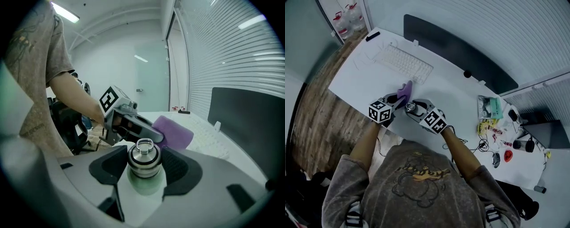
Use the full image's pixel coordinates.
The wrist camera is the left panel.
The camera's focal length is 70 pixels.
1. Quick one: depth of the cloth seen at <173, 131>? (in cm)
14.6 cm from the camera.
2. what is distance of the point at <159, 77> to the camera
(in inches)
Approximately 62.5 in.
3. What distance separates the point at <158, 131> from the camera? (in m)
The camera is 0.153 m from the point at <158, 131>.
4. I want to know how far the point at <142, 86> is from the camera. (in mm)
Roughly 1777 mm from the viewpoint.
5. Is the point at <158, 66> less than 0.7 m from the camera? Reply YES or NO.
NO
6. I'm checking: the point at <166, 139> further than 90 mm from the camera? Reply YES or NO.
YES
